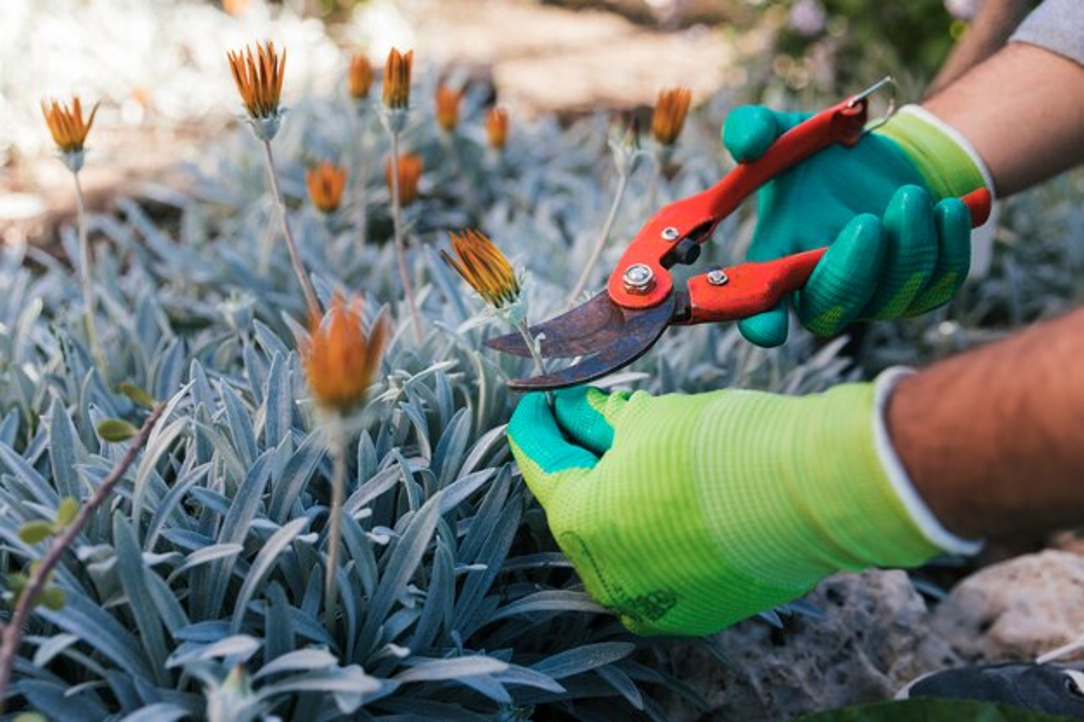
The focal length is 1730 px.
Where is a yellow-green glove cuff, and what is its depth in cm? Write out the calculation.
Pixel: (937, 153)
Endpoints: (894, 115), (993, 191)
Apparent size = √((993 − 894)² + (191 − 115)²) = 125 px
Real size ≈ 6.1 cm
Depth = focal length × real size ÷ apparent size = 1730 × 6.1 ÷ 125 = 84.4 cm
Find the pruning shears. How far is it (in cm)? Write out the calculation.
Pixel: (679, 241)
Endpoints: (513, 386), (883, 82)
Apparent size = √((883 − 513)² + (386 − 82)²) = 479 px
Real size ≈ 20.3 cm
Depth = focal length × real size ÷ apparent size = 1730 × 20.3 ÷ 479 = 73.3 cm
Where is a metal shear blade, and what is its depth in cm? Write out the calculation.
Pixel: (594, 343)
Endpoints: (508, 383), (671, 317)
Apparent size = √((671 − 508)² + (383 − 317)²) = 176 px
Real size ≈ 7.2 cm
Depth = focal length × real size ÷ apparent size = 1730 × 7.2 ÷ 176 = 70.8 cm
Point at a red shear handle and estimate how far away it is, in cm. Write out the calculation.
Pixel: (778, 276)
Endpoints: (684, 321), (989, 199)
Apparent size = √((989 − 684)² + (321 − 199)²) = 328 px
Real size ≈ 13.8 cm
Depth = focal length × real size ÷ apparent size = 1730 × 13.8 ÷ 328 = 72.8 cm
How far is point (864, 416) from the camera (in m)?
0.60
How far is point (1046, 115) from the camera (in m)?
0.83
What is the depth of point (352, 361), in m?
0.55
